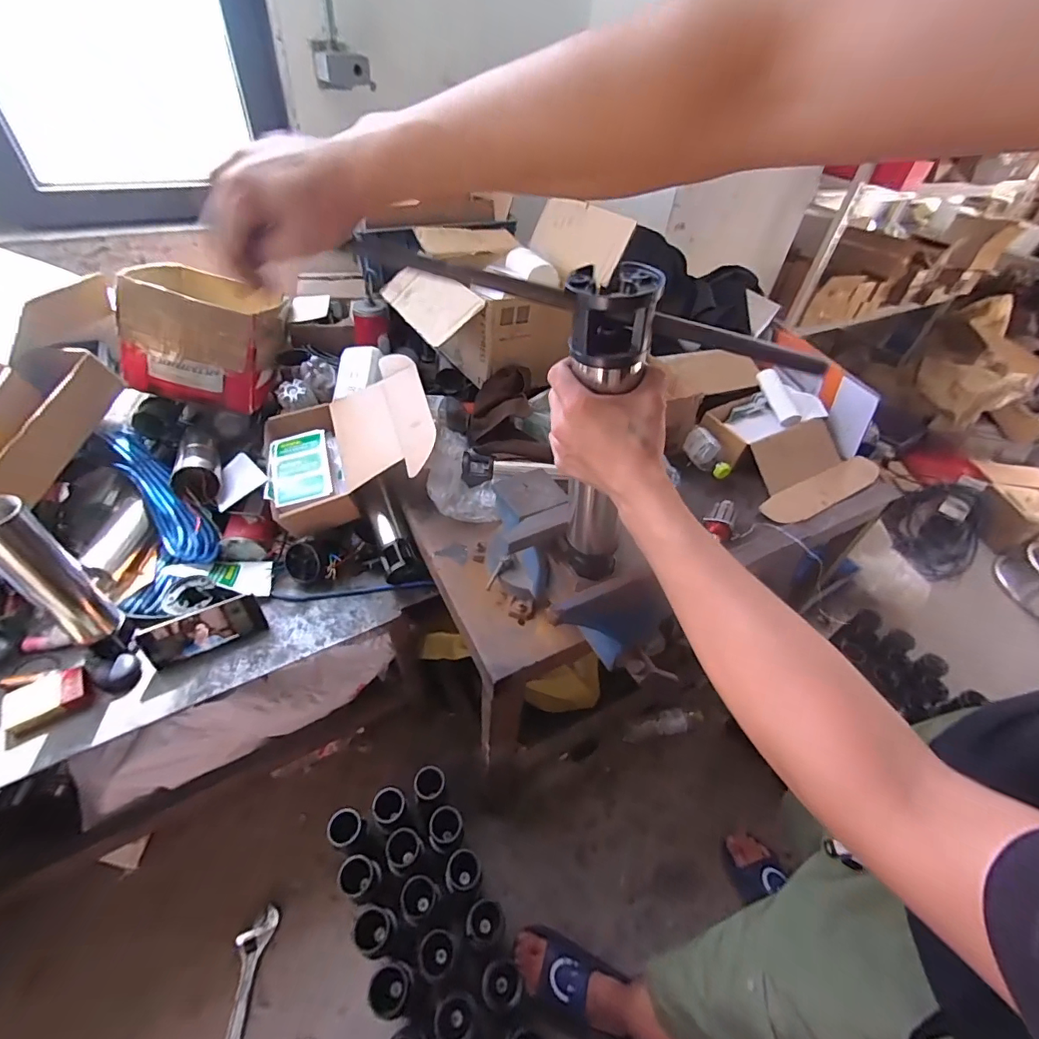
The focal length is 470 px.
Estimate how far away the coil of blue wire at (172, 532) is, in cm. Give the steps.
Endpoints: (127, 429), (151, 620)
Real size ≈ 33.8 cm
Size in the image = sqrt((151 - 127)^2 + (620 - 429)^2) = 193 px
Depth = focal length * real size / size in the image = 470 * 33.8 / 193 = 82.3 cm
